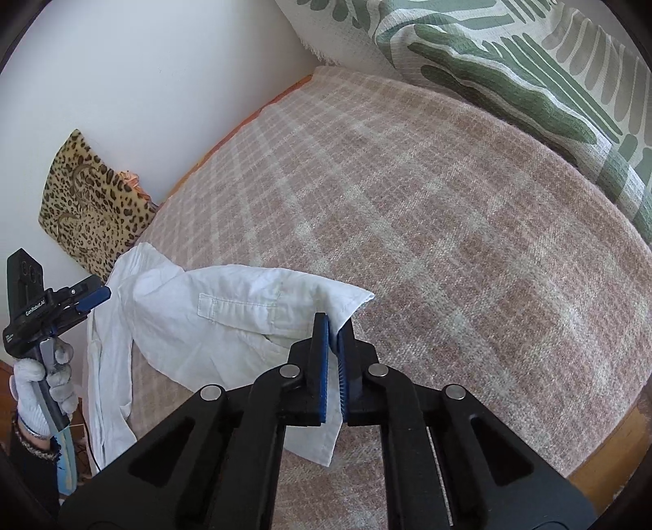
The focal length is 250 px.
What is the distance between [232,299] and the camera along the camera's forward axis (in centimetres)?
18.1

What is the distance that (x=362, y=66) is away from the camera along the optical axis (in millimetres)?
325

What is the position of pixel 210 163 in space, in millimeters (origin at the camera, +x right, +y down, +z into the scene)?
(-221, -179, 419)

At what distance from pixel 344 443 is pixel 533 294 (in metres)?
0.123

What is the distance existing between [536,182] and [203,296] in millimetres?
268

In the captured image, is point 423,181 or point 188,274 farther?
point 188,274

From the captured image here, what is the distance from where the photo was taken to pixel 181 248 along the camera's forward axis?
12.07 inches

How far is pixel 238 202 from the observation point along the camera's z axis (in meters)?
0.279

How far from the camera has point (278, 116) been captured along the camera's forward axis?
0.361 meters

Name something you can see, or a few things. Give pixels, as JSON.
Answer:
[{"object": "cuff", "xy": [326, 302]}]

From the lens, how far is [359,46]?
30.9 centimetres

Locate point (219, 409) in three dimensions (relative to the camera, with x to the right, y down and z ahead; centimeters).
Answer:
(-3.2, 4.5, 6.0)

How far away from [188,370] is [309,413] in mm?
175

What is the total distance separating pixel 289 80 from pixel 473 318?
2.001ft

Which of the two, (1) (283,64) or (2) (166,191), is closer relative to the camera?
(1) (283,64)

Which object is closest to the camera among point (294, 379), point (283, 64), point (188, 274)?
point (294, 379)

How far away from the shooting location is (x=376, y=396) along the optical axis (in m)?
0.072

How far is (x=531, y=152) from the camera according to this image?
0.404 ft
